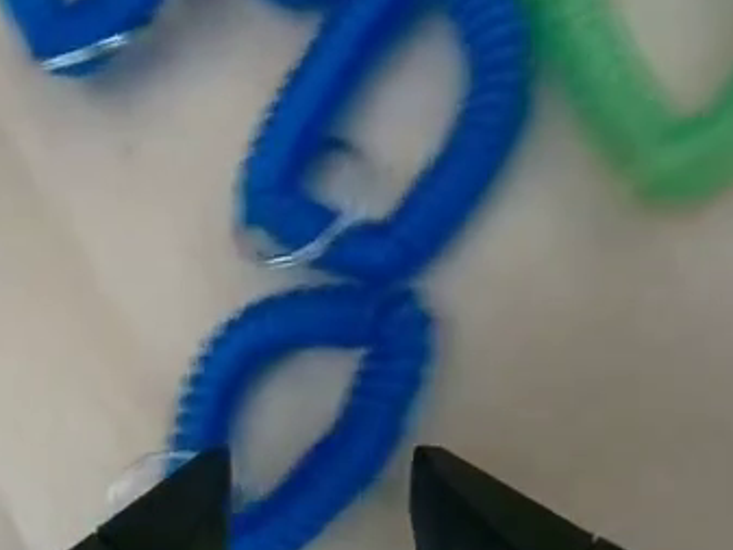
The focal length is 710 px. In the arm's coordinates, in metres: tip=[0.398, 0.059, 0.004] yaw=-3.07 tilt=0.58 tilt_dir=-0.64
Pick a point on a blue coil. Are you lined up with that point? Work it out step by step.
Blue coil: at (253, 527)
Where the gripper would land: (335, 474)
Offset right in the picture ≈ -0.015 m
Offset up in the picture ≈ -0.009 m
Picture right, in the arm's axes = (cos(yaw), sin(yaw)) = (cos(-3.07), sin(-3.07)) = (-0.997, -0.072)
Picture up, in the arm's axes = (-sin(yaw), cos(yaw)) = (0.072, -0.997)
Move = offset right × picture right + offset up × picture up = -0.015 × (-0.997, -0.072) + (-0.009) × (0.072, -0.997) = (0.014, 0.010) m
Target = tip + move = (0.398, 0.059) + (0.014, 0.010) = (0.412, 0.069) m
Distance to move = √(0.014² + 0.010²) = 0.017 m
Lined up (within 0.02 m)? 0.017 < 0.02, so yes
